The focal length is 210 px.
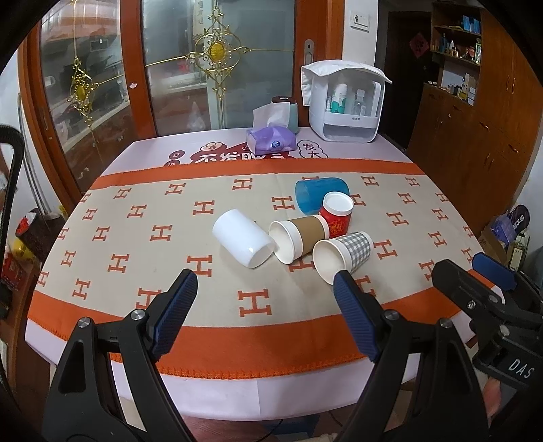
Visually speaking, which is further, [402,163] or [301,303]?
[402,163]

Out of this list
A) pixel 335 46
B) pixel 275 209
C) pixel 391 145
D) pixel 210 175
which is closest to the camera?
pixel 275 209

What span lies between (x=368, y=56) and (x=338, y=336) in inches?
38.43

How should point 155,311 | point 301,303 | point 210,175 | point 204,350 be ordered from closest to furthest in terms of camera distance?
1. point 155,311
2. point 204,350
3. point 301,303
4. point 210,175

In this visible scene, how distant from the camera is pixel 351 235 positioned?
31.4 cm

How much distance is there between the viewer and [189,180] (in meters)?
0.519

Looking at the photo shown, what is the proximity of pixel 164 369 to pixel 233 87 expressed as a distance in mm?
895

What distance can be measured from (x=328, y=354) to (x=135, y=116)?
1004mm

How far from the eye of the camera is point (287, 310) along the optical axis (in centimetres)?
28.3

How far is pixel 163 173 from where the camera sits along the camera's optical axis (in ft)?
1.804

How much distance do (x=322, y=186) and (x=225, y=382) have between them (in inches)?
14.71

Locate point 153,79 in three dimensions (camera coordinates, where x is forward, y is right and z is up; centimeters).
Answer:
(63.1, -46.1, 54.8)

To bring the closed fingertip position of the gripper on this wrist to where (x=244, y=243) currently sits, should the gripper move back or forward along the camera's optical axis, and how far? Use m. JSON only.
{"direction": "forward", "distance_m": 0.182}

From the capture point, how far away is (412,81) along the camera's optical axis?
1962 mm

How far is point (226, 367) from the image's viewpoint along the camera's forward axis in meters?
0.217

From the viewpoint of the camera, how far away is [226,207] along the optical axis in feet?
1.453

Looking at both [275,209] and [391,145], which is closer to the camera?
[275,209]

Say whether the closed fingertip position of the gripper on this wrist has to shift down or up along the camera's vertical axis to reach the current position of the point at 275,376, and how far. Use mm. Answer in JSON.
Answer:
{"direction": "down", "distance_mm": 176}

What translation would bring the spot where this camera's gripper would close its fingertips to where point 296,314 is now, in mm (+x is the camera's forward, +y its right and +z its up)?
(147, 44, -111)

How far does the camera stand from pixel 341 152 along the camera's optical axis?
65.4cm

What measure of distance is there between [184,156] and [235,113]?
0.333m

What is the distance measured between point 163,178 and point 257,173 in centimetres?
26.4

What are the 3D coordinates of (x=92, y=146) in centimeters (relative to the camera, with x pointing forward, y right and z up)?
(86.1, -102.4, 39.5)

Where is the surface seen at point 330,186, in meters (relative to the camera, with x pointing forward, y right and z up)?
(0.408, 0.128, 0.056)

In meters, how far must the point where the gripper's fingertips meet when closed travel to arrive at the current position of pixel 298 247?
0.180

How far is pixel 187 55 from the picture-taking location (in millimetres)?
592

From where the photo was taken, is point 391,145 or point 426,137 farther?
point 426,137
